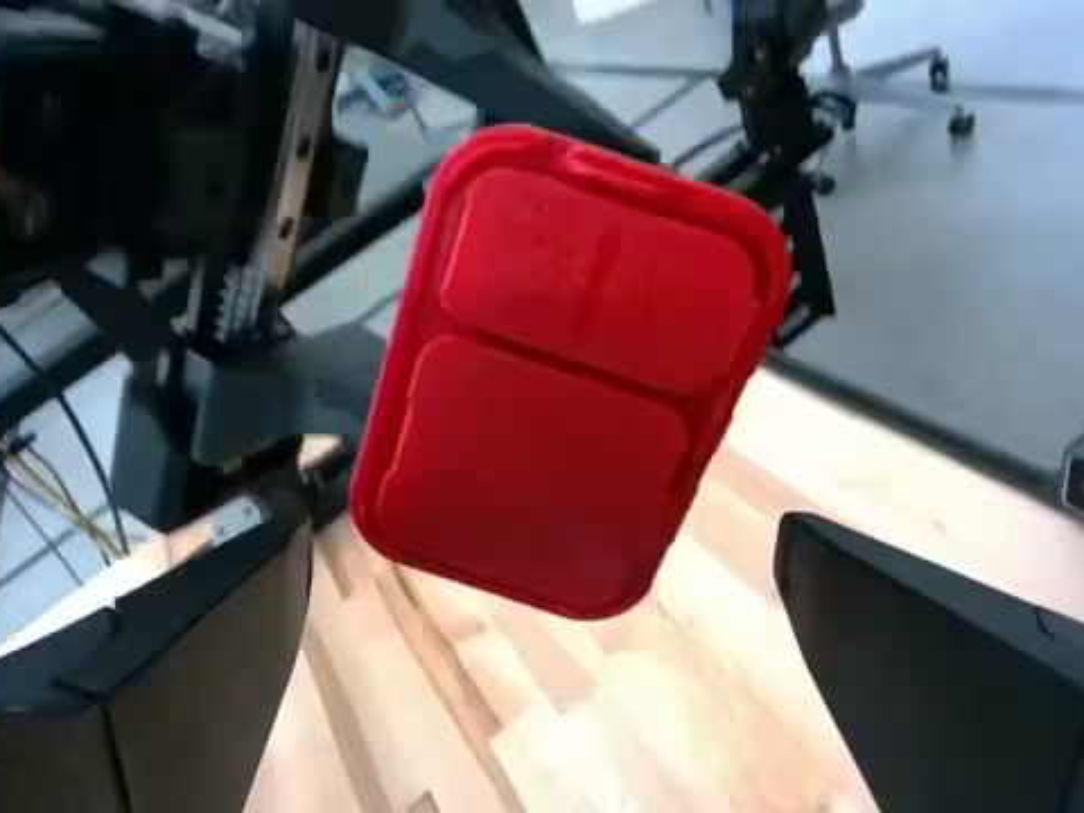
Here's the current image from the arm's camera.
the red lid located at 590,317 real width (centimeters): 5
